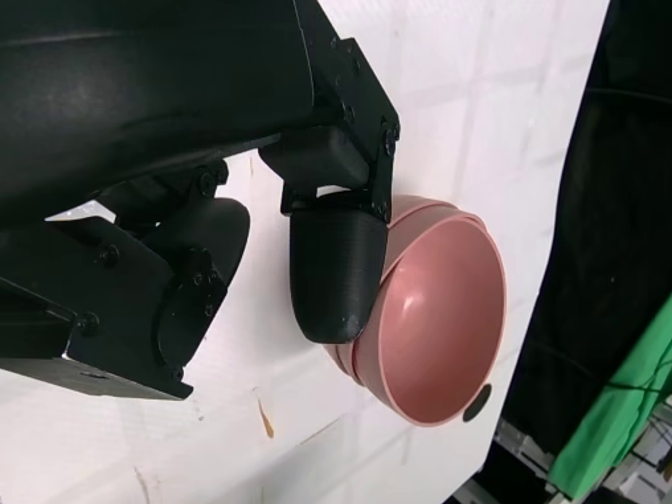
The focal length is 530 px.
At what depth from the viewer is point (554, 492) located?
1216 millimetres

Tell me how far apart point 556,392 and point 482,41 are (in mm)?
877

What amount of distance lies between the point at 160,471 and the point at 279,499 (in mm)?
153

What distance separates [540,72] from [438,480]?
0.550m

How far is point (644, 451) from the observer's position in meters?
1.266

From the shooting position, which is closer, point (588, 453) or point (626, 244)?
point (626, 244)

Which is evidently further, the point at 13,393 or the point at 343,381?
the point at 343,381

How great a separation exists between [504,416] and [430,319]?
0.876m

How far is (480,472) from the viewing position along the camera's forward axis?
148.1cm

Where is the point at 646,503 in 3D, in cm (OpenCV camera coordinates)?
(83.1, 67.5, 140.9)

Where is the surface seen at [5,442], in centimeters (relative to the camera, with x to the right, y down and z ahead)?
(-15.7, 9.1, 24.4)

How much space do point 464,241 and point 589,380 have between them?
787 mm

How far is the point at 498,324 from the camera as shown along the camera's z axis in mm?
384

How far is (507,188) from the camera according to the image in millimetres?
478

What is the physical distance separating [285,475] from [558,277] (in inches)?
27.55

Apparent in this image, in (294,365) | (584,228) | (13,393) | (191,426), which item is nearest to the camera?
(13,393)

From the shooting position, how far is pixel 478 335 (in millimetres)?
391

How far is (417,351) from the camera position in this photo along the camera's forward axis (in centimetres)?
39.9

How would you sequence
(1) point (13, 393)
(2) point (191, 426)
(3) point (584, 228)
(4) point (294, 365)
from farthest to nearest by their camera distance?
(3) point (584, 228) → (4) point (294, 365) → (2) point (191, 426) → (1) point (13, 393)

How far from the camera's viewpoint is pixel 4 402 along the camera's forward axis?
9.23 inches

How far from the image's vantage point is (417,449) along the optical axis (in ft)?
2.021

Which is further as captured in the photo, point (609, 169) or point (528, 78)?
point (609, 169)

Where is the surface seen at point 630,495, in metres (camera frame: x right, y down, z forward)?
(0.805, 0.667, 1.438)
